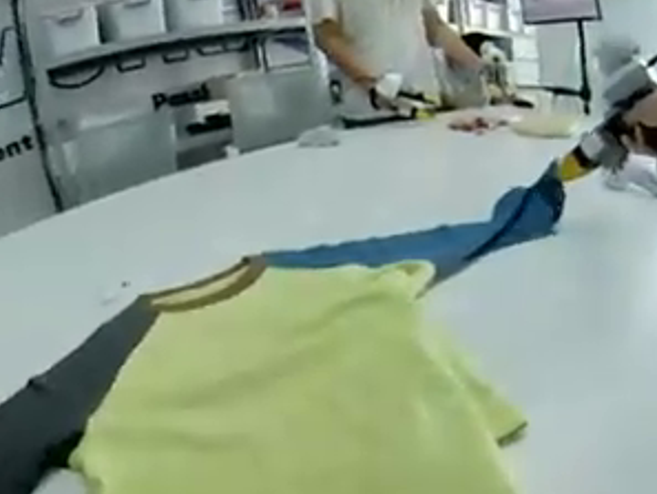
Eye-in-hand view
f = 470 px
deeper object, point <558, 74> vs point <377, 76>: point <558, 74>
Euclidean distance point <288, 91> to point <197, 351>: 2.3 m
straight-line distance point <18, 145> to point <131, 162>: 0.9 m
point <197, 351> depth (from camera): 0.3 m
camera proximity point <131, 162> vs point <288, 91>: point <131, 162>
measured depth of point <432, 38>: 1.6 m
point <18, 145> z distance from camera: 2.1 m
